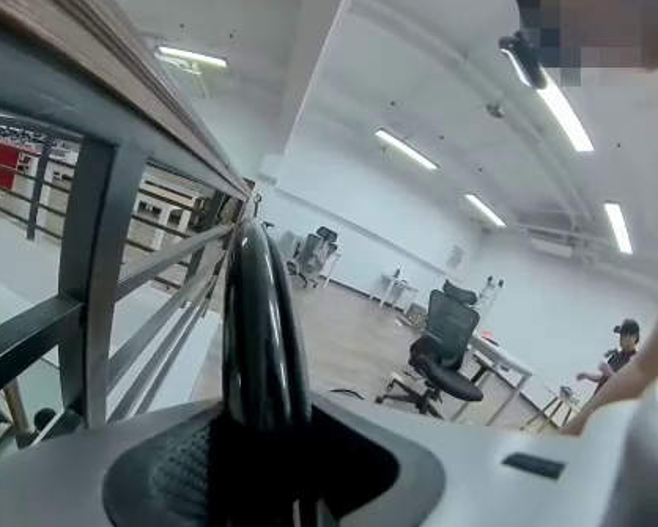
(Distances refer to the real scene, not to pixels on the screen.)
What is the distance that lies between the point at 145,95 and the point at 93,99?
0.048 m

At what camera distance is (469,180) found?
5013 mm

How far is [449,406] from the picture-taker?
206.9 centimetres

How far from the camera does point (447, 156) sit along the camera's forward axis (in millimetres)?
4567

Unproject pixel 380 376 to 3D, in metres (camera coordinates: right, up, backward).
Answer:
(0.517, -1.053, -2.145)

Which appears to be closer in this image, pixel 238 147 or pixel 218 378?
pixel 218 378

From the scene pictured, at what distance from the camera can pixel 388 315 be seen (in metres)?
5.186

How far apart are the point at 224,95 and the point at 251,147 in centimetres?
129.4

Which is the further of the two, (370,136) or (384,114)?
(370,136)

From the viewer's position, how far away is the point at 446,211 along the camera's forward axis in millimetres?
6036

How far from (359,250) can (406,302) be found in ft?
6.563

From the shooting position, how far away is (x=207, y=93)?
3914 millimetres

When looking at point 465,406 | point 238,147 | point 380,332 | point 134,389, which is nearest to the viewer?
point 134,389

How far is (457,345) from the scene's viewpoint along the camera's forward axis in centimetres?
193.0

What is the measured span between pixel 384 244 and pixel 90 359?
5.948 metres

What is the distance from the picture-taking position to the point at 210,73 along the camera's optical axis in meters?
3.528

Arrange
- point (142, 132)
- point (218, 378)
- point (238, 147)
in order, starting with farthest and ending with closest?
point (238, 147)
point (218, 378)
point (142, 132)

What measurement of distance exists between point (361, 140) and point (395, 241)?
244.5 cm

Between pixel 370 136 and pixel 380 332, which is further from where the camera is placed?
pixel 370 136

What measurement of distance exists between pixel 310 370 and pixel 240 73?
4.879m

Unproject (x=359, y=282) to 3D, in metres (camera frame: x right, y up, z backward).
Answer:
(0.760, -0.458, -5.951)

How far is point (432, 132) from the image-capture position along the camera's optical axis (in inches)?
160.46

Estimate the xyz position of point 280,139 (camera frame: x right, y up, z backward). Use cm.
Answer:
(-71.7, 208.5, -369.3)
